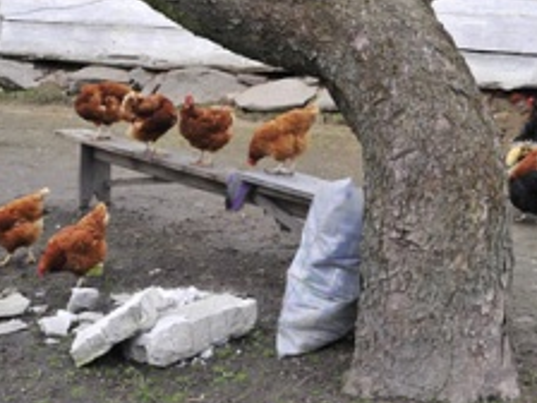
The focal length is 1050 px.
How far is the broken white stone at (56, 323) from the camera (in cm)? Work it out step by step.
Edges: (37, 322), (73, 322)
Real span ~ 18.4 cm
Span in the image = 73 - 37 = 36 px
Depth = focal length * real span / span in the image = 1050 * 18.4 / 36 = 536.7 cm
